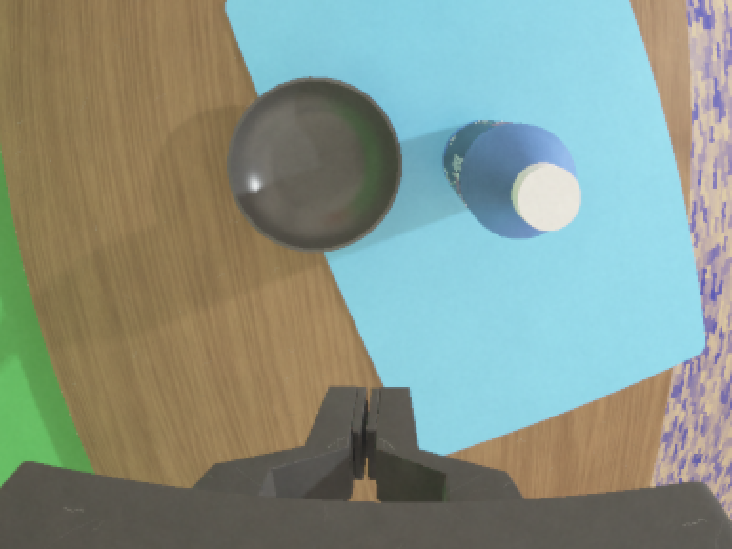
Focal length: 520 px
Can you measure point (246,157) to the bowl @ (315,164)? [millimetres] 53 millimeters
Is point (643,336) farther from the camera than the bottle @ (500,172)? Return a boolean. true
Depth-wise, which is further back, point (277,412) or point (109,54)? point (277,412)
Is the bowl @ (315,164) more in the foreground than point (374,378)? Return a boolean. true
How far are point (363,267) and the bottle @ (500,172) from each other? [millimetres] 190 millimeters
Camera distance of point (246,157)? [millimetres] 379 millimeters
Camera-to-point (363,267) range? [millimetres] 419 millimeters
